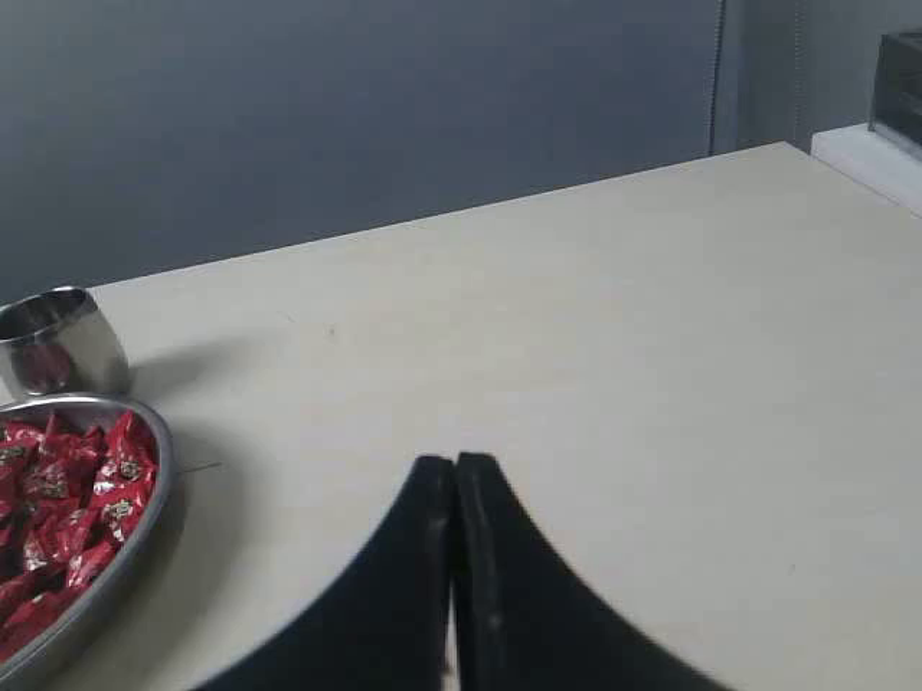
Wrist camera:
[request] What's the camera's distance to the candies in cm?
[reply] 40.7 centimetres
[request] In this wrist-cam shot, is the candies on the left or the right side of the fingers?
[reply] Left
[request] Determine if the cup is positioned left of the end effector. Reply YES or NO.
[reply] YES
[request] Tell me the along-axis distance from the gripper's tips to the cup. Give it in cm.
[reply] 32.6 centimetres
